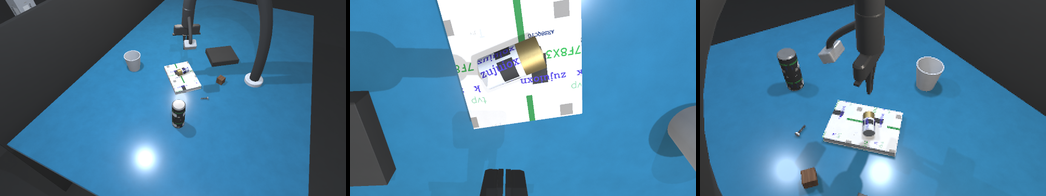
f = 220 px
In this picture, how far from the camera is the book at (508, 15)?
0.208m.
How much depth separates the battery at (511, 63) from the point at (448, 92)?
0.066m.
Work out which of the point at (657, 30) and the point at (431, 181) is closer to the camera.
The point at (657, 30).
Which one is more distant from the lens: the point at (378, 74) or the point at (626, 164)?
The point at (626, 164).
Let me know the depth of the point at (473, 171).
0.334m.
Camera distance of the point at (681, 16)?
0.244m.
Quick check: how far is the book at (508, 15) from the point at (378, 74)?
0.170m.
